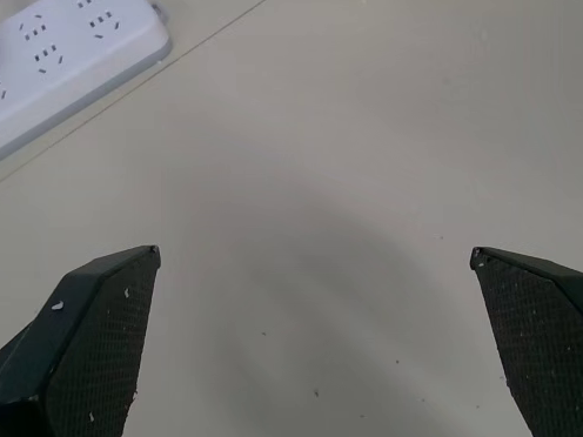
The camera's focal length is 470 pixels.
(1) Locate a power strip with one point.
Solution: <28, 65>
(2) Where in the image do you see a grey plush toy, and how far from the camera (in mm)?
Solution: I can't spot any grey plush toy.
